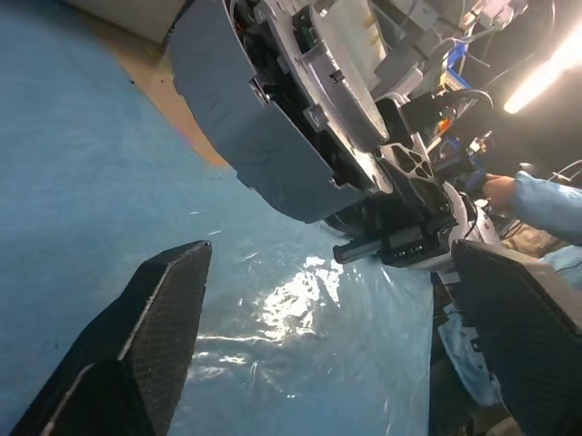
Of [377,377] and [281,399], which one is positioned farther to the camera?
[377,377]

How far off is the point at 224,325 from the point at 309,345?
0.290ft

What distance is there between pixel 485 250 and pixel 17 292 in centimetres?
19.8

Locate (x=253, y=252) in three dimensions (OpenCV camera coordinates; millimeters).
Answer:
(-37, 32, 354)

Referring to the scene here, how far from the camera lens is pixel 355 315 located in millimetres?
407

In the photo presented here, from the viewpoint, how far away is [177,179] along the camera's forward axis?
0.361 m

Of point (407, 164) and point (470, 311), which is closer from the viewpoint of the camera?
point (470, 311)

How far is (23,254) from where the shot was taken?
18.5cm

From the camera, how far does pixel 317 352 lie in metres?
0.312

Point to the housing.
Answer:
(273,117)

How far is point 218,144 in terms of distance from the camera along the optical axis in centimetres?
10.3

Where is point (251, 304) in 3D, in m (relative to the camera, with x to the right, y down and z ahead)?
(-0.033, 0.070, 0.297)

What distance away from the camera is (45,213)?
214 mm

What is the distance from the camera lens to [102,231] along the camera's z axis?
0.236 meters

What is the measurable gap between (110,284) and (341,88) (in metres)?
0.176

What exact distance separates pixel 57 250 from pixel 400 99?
21.1 cm

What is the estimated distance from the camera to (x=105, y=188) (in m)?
0.272

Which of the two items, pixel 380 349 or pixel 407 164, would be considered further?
pixel 380 349
